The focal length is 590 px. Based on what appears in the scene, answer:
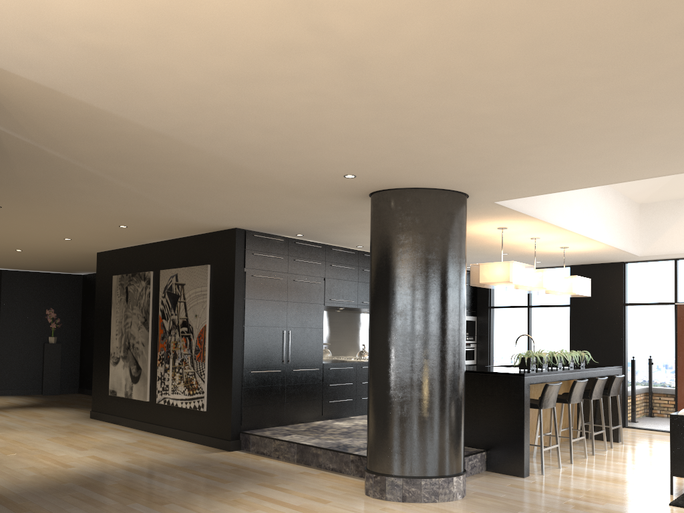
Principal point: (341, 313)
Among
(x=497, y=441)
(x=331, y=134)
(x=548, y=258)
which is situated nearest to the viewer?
(x=331, y=134)

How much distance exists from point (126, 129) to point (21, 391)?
1106 cm

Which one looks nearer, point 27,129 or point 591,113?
point 591,113

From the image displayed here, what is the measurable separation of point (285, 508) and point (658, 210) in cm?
741

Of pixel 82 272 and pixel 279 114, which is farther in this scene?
pixel 82 272

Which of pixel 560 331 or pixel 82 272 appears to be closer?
pixel 560 331

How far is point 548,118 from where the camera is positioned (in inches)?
138

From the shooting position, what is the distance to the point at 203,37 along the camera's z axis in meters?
2.61

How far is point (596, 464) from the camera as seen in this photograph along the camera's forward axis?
6.78 metres

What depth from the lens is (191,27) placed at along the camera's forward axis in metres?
2.53

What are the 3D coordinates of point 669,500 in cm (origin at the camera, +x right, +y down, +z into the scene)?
(294, 168, 529)

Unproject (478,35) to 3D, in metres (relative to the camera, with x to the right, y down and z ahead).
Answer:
(0.59, -1.20, 2.56)

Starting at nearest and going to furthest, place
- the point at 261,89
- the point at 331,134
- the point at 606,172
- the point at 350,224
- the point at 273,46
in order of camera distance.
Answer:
the point at 273,46 → the point at 261,89 → the point at 331,134 → the point at 606,172 → the point at 350,224

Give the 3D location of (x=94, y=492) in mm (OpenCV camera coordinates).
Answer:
(-2190, 1590, 5219)

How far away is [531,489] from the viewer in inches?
221

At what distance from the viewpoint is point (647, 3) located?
229 centimetres

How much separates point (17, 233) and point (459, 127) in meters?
6.72

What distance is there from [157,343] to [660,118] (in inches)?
269

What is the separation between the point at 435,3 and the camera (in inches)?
91.3

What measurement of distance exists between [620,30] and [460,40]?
0.66 meters

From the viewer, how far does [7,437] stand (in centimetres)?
779

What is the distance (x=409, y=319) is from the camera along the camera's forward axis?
16.9 ft

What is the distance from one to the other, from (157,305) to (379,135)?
548 centimetres
